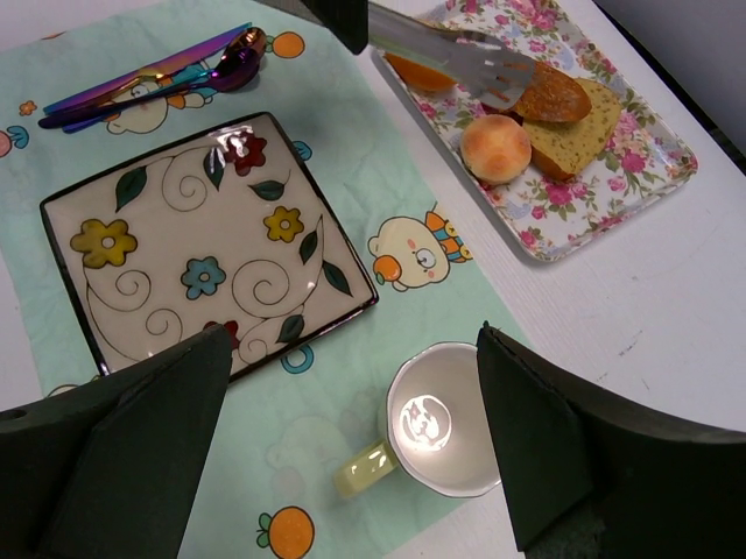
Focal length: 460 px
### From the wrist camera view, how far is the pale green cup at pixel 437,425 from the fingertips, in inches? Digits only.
8.8

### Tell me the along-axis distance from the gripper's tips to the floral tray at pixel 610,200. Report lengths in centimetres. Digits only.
25.9

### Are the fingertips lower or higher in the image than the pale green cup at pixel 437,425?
Higher

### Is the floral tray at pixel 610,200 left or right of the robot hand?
right

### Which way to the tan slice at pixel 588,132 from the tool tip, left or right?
right

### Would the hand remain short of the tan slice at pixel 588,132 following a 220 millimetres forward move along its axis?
Yes

